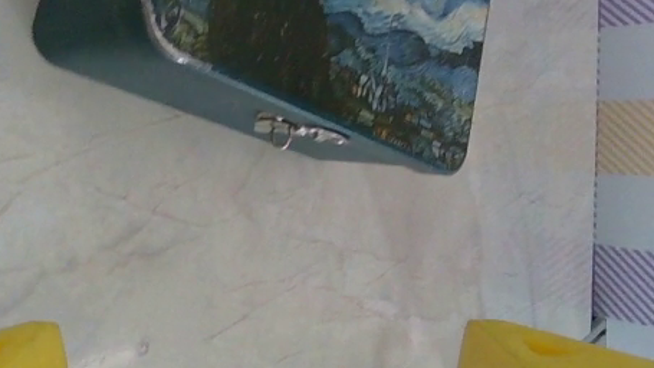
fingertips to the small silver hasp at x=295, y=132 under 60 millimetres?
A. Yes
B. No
B
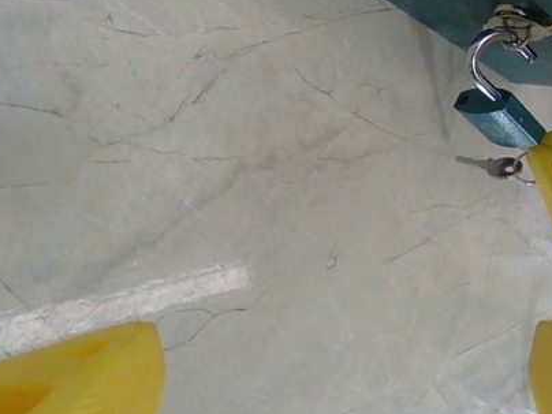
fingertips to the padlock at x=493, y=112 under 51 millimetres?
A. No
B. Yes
A
